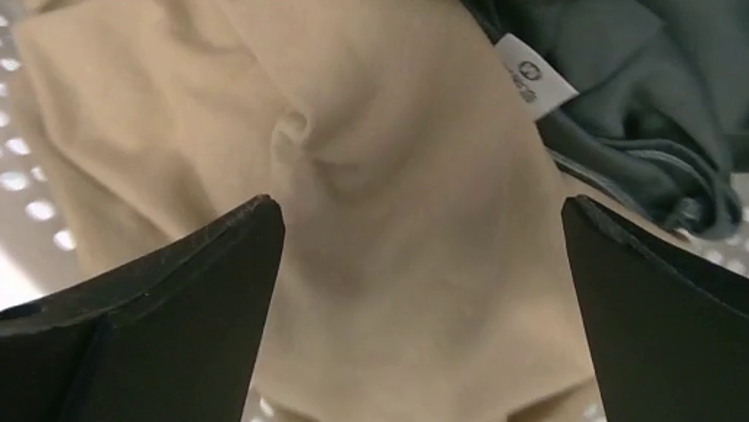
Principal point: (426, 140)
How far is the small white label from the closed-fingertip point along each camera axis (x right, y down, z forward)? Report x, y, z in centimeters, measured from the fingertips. 3.4, -3.1, 0.5
